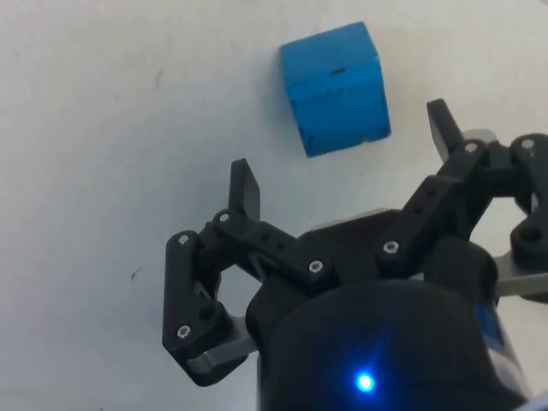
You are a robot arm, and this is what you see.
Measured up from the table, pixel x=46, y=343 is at 0.0 cm.
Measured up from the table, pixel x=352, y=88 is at 5.3 cm.
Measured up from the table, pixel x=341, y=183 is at 0.0 cm.
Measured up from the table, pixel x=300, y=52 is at 2.1 cm.
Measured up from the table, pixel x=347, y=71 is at 5.4 cm.
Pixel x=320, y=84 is 5.3 cm above the table.
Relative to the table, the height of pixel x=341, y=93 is 5.3 cm.
